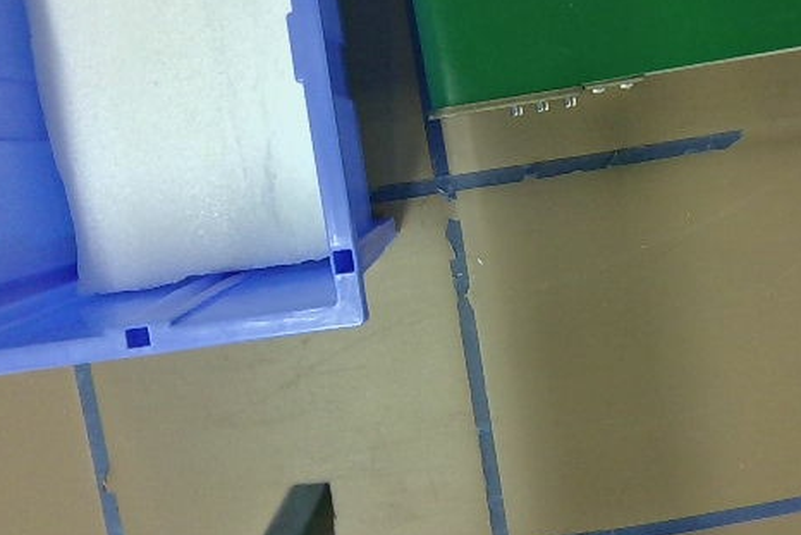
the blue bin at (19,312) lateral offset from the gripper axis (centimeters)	26.5 left
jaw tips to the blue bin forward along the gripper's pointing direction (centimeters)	24.9
